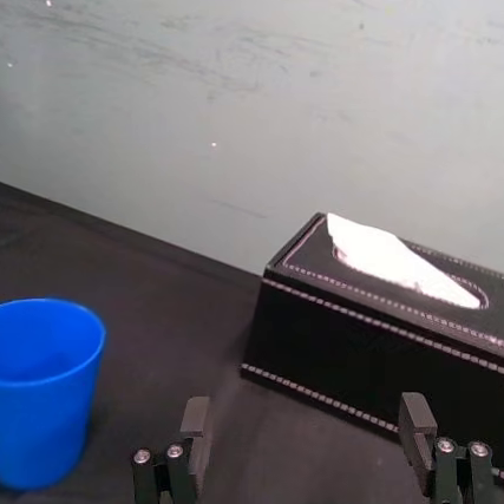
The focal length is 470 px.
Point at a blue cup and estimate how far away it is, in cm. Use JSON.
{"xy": [26, 358], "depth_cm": 25.2}
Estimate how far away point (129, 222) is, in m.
0.83
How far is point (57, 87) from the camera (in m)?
0.77
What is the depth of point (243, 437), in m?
0.30
